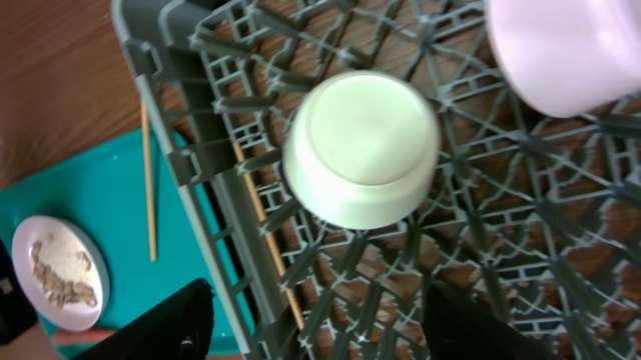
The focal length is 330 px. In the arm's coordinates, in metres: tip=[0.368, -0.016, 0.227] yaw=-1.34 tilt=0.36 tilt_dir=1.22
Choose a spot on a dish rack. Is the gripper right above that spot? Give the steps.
Dish rack: pixel (522, 230)
Going straight down, the gripper lands at: (374, 193)
Error right in the image ~ 0.111 m
Error up in the image ~ -0.049 m
Image right, in the arm's axes = (cos(yaw), sin(yaw)) = (cos(-1.34), sin(-1.34)) = (0.229, -0.973)
Image up, in the arm's axes = (-sin(yaw), cos(yaw)) = (0.973, 0.229)
Move = error right * image right + error up * image up = 0.111 * (0.229, -0.973) + (-0.049) * (0.973, 0.229) = (-0.022, -0.119) m
Goal = tip + move = (0.368, -0.016) + (-0.022, -0.119) = (0.346, -0.135) m
Distance to move = sqrt((-0.022)**2 + (-0.119)**2) = 0.121 m
Lined up (within 0.02 m)? 0.121 >= 0.02, so no
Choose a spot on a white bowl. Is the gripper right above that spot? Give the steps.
White bowl: pixel (364, 140)
Going straight down, the gripper lands at: (374, 193)
Error right in the image ~ -0.010 m
Error up in the image ~ 0.031 m
Image right, in the arm's axes = (cos(yaw), sin(yaw)) = (cos(-1.34), sin(-1.34)) = (0.229, -0.973)
Image up, in the arm's axes = (-sin(yaw), cos(yaw)) = (0.973, 0.229)
Move = error right * image right + error up * image up = -0.010 * (0.229, -0.973) + 0.031 * (0.973, 0.229) = (0.028, 0.017) m
Goal = tip + move = (0.368, -0.016) + (0.028, 0.017) = (0.396, 0.001) m
Distance to move = sqrt(0.028**2 + 0.017**2) = 0.033 m
Lined up (within 0.02 m)? 0.033 >= 0.02, so no
